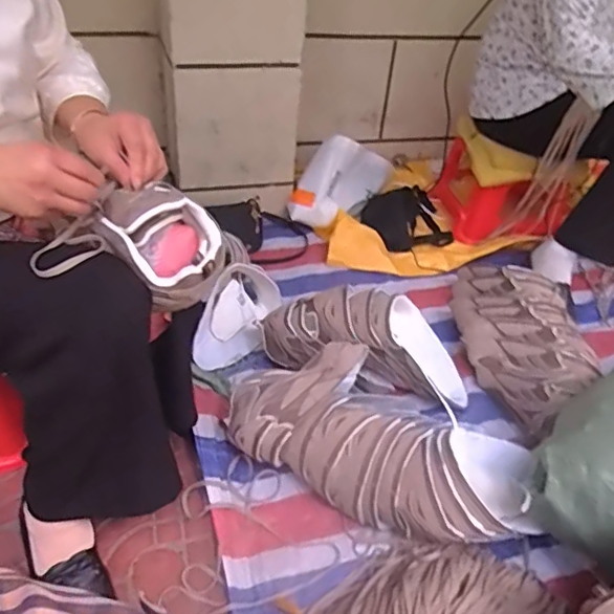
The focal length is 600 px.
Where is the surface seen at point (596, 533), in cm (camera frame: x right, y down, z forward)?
(40.2, 31.5, 82.6)

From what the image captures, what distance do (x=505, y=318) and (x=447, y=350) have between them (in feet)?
0.513

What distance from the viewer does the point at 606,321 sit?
4.689 feet

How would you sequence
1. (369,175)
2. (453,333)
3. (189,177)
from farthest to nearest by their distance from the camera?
(369,175), (189,177), (453,333)

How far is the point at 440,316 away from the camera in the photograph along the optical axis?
55.33 inches

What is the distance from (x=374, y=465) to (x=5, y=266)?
581mm

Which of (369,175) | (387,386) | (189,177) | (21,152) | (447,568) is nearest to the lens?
(21,152)

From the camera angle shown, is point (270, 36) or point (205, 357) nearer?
point (205, 357)

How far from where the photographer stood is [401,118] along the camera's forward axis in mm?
1867

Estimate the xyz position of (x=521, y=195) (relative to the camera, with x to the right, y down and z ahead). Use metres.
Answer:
(0.539, -0.281, 1.497)

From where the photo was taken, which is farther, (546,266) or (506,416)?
(546,266)

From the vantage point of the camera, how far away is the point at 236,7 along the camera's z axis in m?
1.314

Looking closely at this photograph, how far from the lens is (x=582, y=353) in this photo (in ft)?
3.569

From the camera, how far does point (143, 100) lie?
1.576 m

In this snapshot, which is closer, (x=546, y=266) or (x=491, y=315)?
(x=491, y=315)

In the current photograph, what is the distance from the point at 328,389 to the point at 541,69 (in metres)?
0.937

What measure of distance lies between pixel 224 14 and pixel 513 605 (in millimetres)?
1257

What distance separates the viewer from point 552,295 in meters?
1.224

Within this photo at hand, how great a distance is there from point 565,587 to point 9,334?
0.851 meters

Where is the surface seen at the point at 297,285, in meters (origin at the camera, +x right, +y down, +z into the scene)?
(-0.025, -0.054, 1.489)

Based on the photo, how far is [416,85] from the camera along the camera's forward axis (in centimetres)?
179.0

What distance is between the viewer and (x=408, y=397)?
1.128 m

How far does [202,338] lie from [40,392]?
0.515 metres
